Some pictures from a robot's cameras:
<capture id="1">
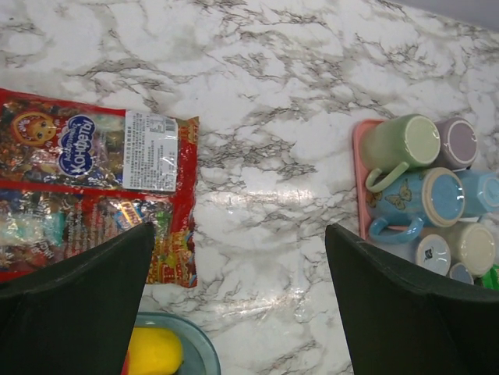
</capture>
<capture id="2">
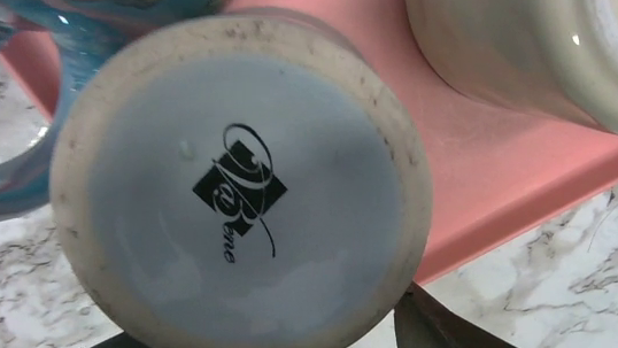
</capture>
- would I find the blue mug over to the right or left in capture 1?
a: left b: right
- b: right
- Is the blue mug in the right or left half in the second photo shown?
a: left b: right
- a: left
